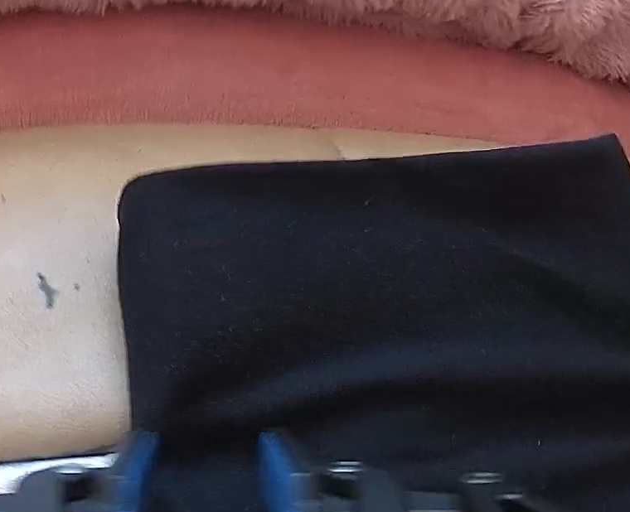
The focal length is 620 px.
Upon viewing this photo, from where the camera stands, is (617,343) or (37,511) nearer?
(37,511)

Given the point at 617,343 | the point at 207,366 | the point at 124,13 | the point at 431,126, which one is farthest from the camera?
the point at 431,126

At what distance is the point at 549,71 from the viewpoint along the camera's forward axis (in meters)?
0.453

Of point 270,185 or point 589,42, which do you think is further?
point 589,42

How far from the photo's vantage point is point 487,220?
0.774ft

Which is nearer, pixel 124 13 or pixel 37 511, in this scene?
pixel 37 511

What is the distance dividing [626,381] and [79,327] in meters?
0.212

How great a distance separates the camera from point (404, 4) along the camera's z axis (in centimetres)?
35.2

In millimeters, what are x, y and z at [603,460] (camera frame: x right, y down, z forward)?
(115, 76, 215)

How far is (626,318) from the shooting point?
23.8 centimetres

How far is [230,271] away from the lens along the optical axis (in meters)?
0.197

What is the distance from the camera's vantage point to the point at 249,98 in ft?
1.059

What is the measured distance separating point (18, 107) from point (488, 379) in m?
0.233

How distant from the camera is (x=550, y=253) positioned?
0.238 meters

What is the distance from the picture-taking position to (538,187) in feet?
0.797

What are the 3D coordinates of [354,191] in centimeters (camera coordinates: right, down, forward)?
(1.4, -2.3, 22.5)

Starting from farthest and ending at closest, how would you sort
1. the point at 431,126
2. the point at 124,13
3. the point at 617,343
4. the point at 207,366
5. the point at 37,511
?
the point at 431,126, the point at 124,13, the point at 617,343, the point at 207,366, the point at 37,511

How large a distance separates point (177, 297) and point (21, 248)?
76 mm

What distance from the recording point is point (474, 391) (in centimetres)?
20.9

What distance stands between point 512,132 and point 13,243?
0.325m

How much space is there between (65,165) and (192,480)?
0.505ft

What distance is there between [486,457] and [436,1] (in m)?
0.273

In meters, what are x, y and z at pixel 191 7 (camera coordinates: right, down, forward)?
(-0.062, -0.133, 0.311)
